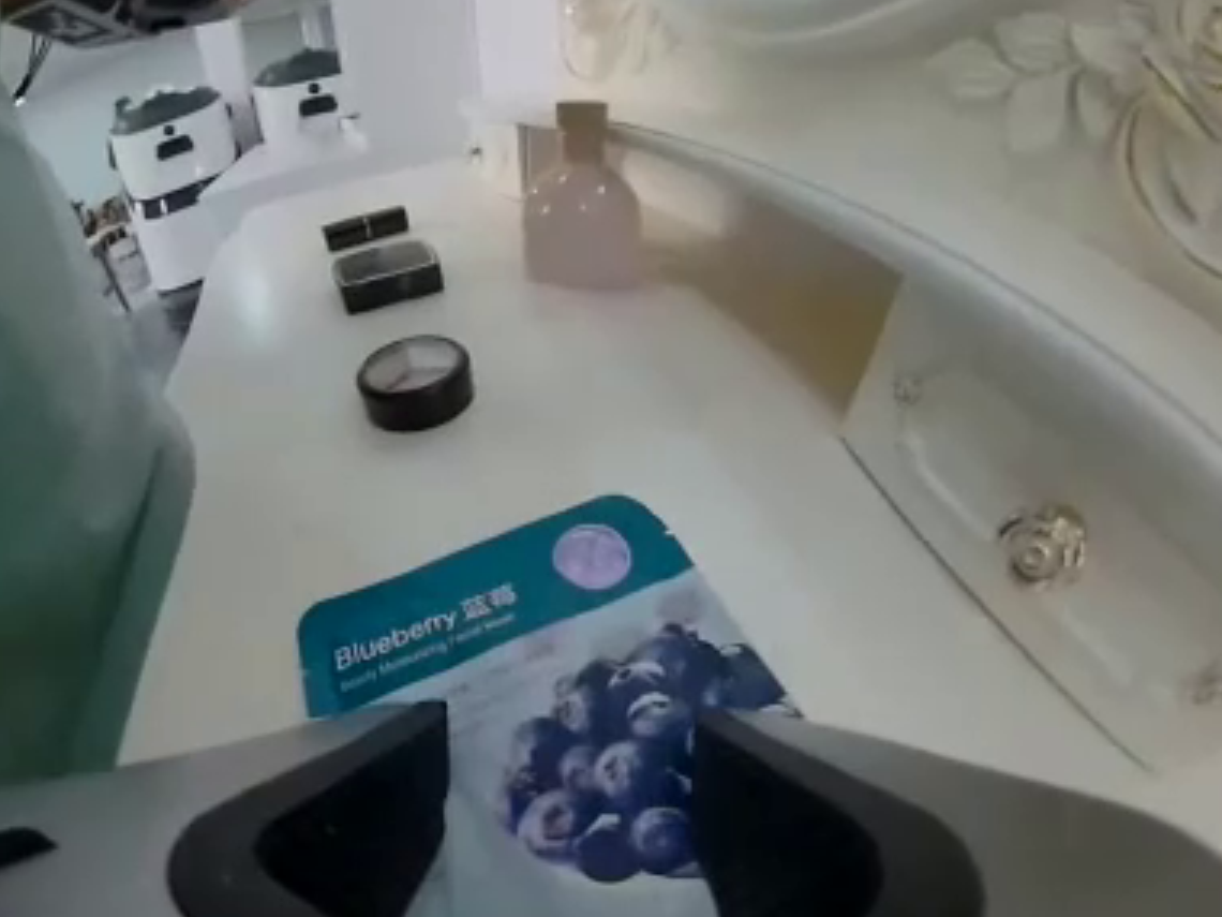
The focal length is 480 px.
In the real world, how wide is the small round compact seen at <410, 384> in mm? No need to be exact. Leave out the unit.
49

Guess how far the small round compact seen at <410, 384> is from the lens. In mm, please. No need to be exact. Leave out the unit.
193

